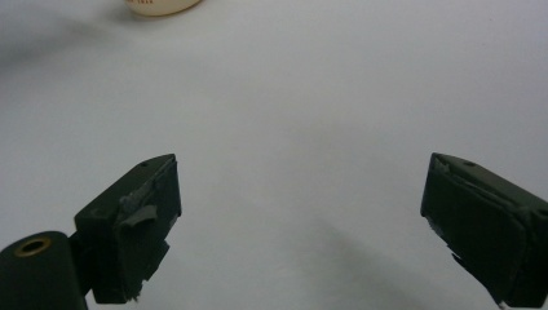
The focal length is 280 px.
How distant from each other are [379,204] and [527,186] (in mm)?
75

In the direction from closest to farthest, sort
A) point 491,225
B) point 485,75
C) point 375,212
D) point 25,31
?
1. point 491,225
2. point 375,212
3. point 485,75
4. point 25,31

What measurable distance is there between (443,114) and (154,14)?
30.3cm

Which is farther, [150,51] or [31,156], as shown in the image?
[150,51]

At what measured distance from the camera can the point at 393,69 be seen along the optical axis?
0.210 m

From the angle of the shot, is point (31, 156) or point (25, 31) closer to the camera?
point (31, 156)

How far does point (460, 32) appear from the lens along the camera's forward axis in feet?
0.747

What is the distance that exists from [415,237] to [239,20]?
0.257m

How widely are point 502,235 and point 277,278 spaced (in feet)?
0.303

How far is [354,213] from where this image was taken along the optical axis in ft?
0.473

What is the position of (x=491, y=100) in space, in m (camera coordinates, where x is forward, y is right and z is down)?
(0.180, 0.141, -0.035)

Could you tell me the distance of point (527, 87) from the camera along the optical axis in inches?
7.21

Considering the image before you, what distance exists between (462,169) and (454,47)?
0.192 metres

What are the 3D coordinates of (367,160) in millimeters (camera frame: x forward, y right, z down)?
(163, 55, 4)

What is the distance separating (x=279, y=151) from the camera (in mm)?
175

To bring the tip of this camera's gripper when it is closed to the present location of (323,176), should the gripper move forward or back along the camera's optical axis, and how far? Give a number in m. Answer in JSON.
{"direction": "forward", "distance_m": 0.048}

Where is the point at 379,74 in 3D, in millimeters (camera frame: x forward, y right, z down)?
(209, 79, -60)

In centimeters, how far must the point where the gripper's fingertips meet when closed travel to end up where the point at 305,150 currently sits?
6.3

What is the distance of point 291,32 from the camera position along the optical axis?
0.260 m

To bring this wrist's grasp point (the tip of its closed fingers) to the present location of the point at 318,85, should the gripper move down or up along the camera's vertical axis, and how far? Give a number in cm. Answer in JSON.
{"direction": "up", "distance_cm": 5.8}

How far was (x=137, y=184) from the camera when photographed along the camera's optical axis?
0.072 meters

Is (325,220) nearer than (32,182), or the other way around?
(325,220)

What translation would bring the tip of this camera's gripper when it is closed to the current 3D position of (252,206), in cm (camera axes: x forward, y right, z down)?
(4.2, -2.0, 2.2)

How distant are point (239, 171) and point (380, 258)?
0.089 meters

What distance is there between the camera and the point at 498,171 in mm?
149

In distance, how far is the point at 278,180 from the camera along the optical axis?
16.2 centimetres

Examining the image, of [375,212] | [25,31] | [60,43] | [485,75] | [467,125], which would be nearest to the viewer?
[375,212]
